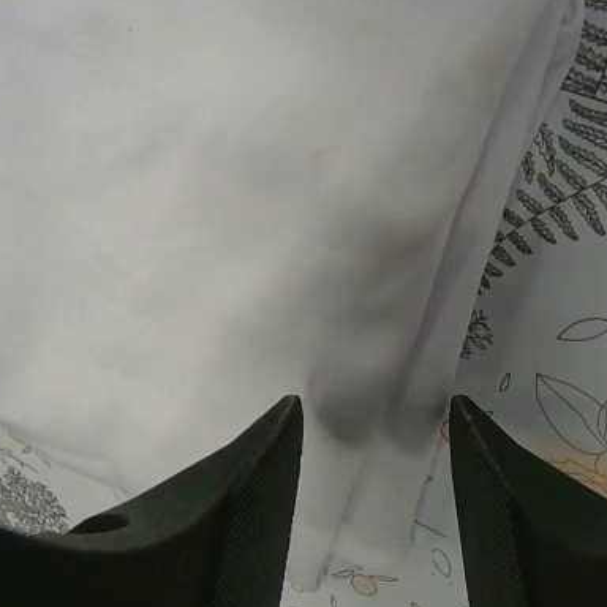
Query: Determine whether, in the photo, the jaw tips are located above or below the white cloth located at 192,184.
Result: below
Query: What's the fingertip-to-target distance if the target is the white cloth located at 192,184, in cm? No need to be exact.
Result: roughly 7 centimetres
